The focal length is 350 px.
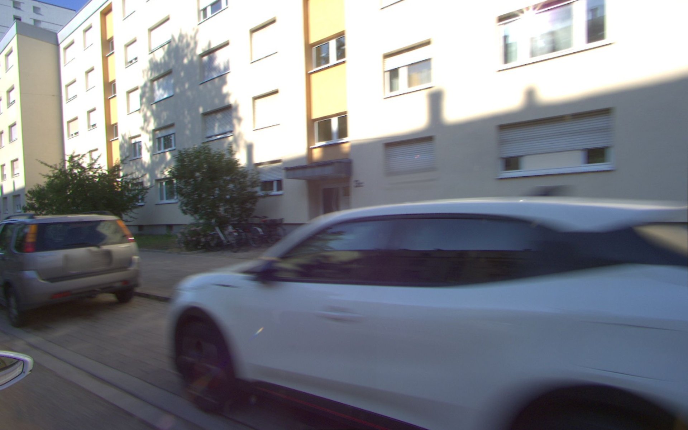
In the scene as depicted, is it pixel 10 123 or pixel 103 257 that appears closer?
pixel 103 257

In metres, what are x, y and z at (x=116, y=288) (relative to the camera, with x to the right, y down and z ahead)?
(-3.66, 1.03, 5.64)

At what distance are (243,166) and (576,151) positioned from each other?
1083cm

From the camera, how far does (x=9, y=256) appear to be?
503 centimetres

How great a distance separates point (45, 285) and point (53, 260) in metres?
0.34

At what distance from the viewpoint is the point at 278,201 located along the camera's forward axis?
1449 cm

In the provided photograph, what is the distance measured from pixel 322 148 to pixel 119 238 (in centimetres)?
873

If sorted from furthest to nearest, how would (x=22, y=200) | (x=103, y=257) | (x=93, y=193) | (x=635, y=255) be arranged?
(x=22, y=200), (x=93, y=193), (x=103, y=257), (x=635, y=255)

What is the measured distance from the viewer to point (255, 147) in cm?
1518

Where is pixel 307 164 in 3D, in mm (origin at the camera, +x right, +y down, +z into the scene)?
(-1427, -2107, 13517)

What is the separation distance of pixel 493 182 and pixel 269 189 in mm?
8517

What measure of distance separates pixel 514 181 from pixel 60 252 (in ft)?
31.6

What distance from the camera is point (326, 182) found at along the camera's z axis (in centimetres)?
1351

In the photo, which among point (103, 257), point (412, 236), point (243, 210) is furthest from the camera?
point (243, 210)

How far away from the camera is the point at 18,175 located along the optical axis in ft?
97.3

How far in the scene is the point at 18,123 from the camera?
28.5 m

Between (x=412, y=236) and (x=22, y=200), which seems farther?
(x=22, y=200)

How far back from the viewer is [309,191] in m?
13.6

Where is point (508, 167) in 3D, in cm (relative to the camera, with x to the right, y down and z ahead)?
(464, -147, 993)

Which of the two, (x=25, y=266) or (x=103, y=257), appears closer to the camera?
(x=25, y=266)

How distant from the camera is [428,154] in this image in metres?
10.8

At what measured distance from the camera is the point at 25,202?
27526mm

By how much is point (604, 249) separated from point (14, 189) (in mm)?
40137
